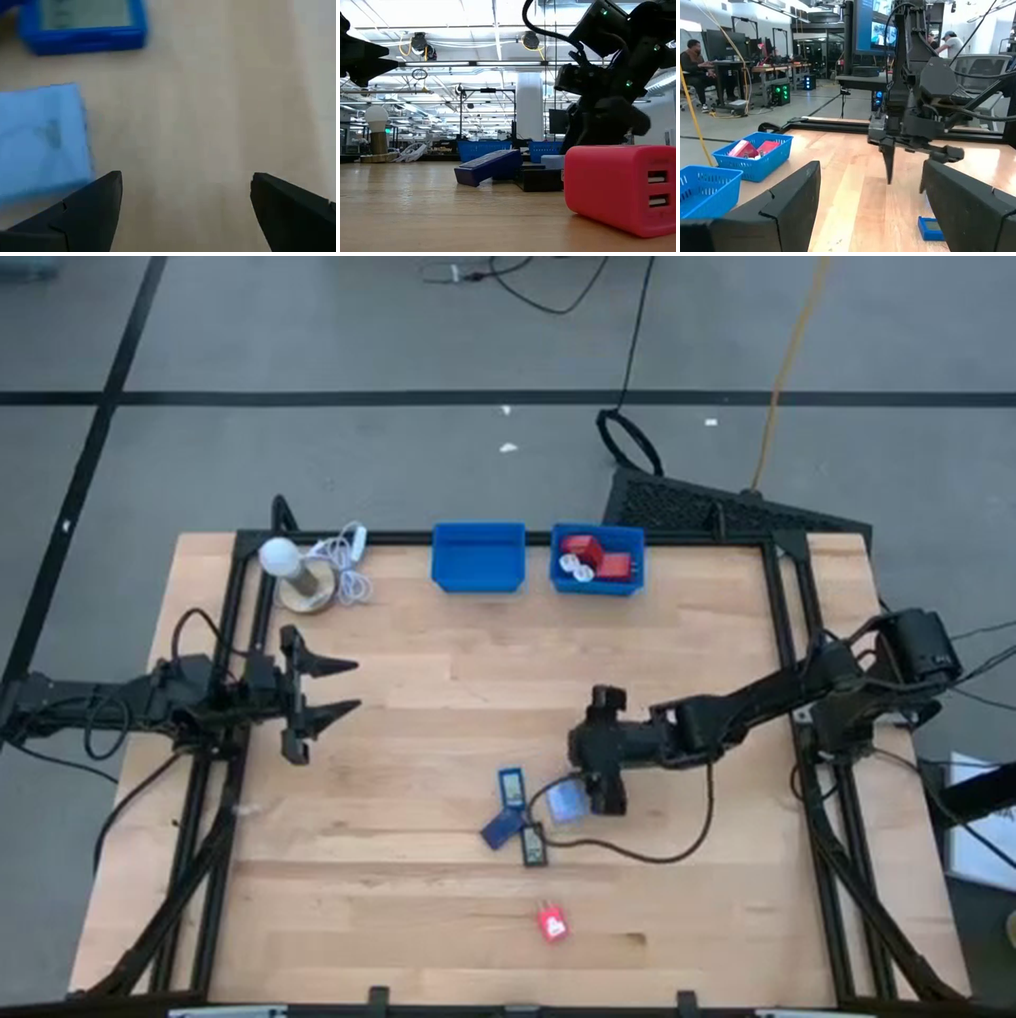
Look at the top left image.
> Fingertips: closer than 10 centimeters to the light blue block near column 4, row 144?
yes
